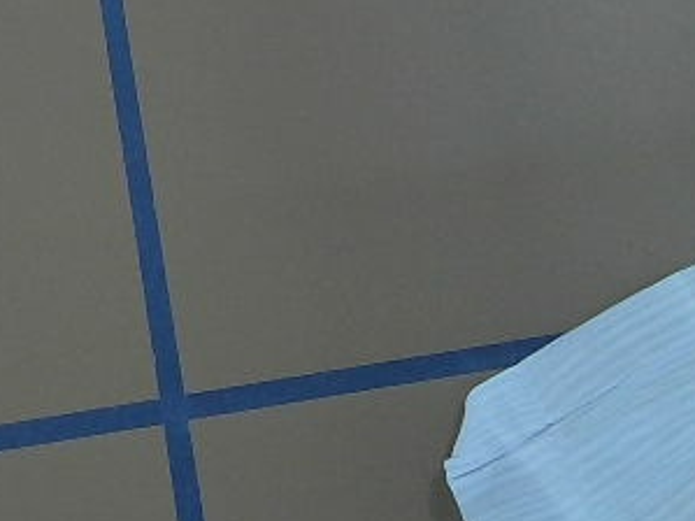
> Tell me the distance from the camera to the spot at pixel (201,470). Give it in cm. Answer in a sentence.
Its depth is about 42.5 cm.
> Compute the depth of the spot at pixel (431,377) in camera coordinates. Give it in cm. Tell me briefly.
Close to 44.9 cm.
> How far from the camera would you say the spot at pixel (66,301) is (cm)? Tell me briefly.
43.1 cm, roughly.
> For this image, is the spot at pixel (477,354) less than 20 cm away from the camera?
No
> How far is the spot at pixel (447,170) away from the spot at pixel (431,377) (cm)? Tell me briefly.
Somewhere around 8.9 cm.
> Distance from the spot at pixel (201,470) to the spot at pixel (477,354) (cm)? Tell me briefly.
Somewhere around 12.1 cm.
> The spot at pixel (66,301) from the spot at pixel (538,380), distance (cm)? Tell me briefly.
19.3 cm or so.
